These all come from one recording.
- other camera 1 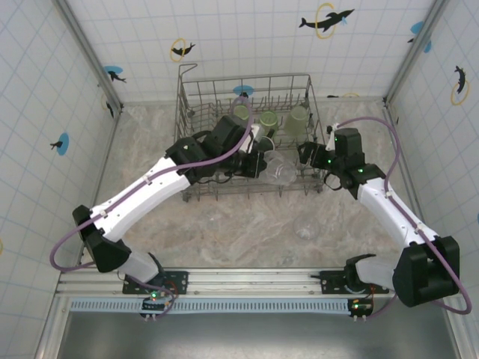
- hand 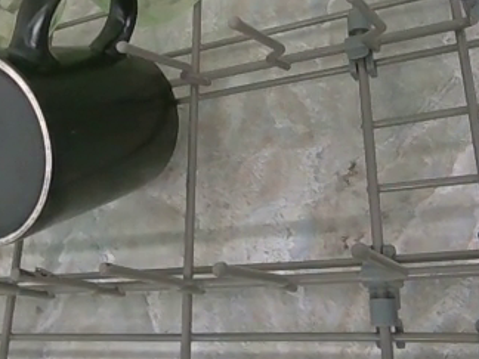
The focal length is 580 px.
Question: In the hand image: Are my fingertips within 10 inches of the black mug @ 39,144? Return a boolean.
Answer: true

